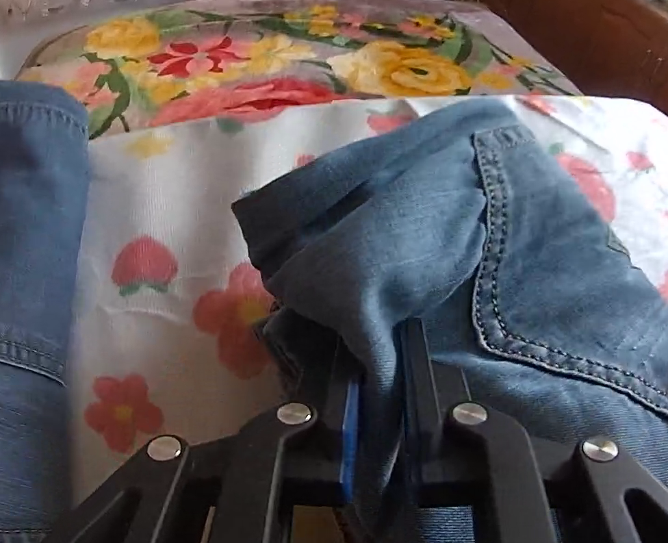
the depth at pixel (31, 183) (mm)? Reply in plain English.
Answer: It's 164 mm away.
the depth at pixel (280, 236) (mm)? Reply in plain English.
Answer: It's 128 mm away.
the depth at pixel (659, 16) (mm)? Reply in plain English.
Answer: It's 864 mm away.
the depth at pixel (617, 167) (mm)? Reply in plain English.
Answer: It's 272 mm away.
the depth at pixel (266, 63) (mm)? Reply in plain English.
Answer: It's 829 mm away.
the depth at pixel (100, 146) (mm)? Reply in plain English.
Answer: It's 242 mm away.
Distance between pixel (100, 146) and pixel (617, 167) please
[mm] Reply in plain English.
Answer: roughly 381 mm
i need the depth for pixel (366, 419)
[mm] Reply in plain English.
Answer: Somewhere near 95 mm.
